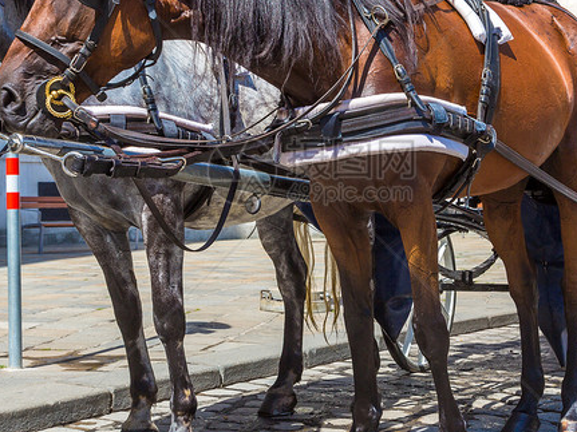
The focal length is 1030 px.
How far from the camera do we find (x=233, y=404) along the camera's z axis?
520 centimetres

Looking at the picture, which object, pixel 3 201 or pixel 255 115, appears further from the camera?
pixel 3 201

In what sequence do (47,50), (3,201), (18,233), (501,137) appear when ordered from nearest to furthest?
(47,50), (501,137), (18,233), (3,201)

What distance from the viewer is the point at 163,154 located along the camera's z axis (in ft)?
11.8

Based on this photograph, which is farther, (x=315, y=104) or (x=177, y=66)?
(x=177, y=66)

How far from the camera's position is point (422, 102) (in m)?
3.41

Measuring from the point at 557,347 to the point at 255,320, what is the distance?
2.94 metres

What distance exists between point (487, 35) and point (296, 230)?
2.26 meters

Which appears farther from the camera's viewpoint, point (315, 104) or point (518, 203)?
point (518, 203)

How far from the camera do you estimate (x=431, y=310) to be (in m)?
3.62

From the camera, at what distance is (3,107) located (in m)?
3.20

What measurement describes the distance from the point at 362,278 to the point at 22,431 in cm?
184

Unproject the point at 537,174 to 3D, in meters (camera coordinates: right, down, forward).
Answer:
(1.01, -0.17, 4.14)

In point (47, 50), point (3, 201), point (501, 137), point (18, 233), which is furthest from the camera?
point (3, 201)

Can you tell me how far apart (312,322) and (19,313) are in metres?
1.58

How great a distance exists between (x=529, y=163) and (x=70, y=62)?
6.22 ft

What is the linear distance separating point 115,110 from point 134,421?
4.29 ft

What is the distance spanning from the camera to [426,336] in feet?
11.9

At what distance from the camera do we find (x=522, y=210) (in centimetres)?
499

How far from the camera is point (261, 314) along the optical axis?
766cm

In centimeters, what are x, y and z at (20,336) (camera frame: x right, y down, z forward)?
(-141, 63, 550)

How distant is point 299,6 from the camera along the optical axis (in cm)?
339

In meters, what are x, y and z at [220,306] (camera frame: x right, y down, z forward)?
(-0.54, 0.71, 8.14)
